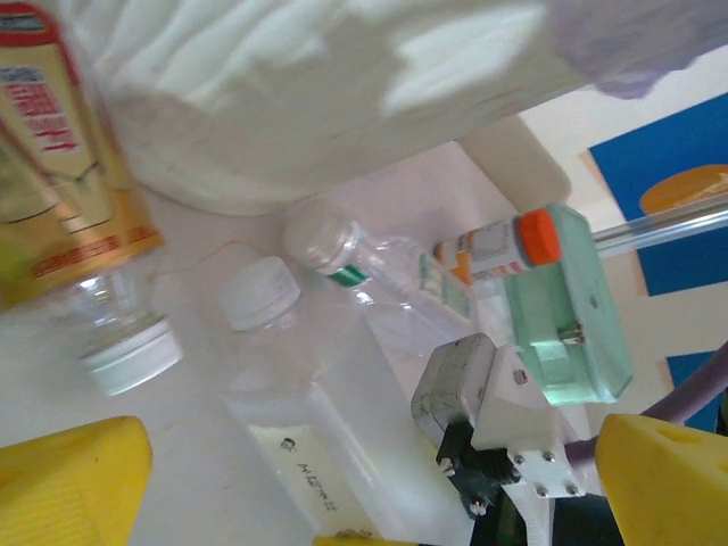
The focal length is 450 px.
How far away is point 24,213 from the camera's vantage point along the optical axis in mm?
132

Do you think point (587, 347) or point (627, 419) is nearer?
point (627, 419)

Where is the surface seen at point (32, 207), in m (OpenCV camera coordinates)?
(-0.100, -0.019, 0.133)

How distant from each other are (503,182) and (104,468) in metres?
0.73

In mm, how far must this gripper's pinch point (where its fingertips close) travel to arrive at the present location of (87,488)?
52

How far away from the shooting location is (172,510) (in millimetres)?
190

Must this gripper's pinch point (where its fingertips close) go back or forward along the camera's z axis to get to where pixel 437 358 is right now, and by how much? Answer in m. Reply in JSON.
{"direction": "forward", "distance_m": 0.078}

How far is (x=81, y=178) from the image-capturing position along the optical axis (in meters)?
0.14

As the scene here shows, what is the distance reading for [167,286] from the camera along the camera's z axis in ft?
0.71

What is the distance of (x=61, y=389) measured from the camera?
0.560 feet

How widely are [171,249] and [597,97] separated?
571 millimetres

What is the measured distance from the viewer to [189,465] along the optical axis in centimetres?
20.1

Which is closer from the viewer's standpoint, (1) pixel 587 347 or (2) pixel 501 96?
(2) pixel 501 96

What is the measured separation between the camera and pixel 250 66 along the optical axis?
14.9cm

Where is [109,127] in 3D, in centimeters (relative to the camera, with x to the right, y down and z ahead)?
(-9.3, -5.3, 16.2)

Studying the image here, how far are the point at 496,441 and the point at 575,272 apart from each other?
0.46m

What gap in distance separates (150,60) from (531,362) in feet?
1.67

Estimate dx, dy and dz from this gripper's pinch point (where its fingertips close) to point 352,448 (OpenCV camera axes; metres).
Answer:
(-0.007, 0.035, 0.084)

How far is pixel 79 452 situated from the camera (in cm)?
7.5

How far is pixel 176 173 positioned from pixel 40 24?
7.4 centimetres

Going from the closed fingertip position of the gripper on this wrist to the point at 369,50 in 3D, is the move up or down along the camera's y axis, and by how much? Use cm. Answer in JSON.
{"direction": "up", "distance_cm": 10.3}

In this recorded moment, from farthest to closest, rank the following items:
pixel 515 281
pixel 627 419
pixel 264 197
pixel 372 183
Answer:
pixel 515 281 > pixel 372 183 > pixel 264 197 > pixel 627 419

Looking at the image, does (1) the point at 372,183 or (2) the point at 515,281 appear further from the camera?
(2) the point at 515,281

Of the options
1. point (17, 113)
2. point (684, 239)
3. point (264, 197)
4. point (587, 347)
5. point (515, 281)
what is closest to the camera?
point (17, 113)

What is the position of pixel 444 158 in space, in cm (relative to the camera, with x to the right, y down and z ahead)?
(9.7, -13.8, 54.4)

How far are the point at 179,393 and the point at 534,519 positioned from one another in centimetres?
15.8

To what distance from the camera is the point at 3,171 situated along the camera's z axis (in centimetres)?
12.9
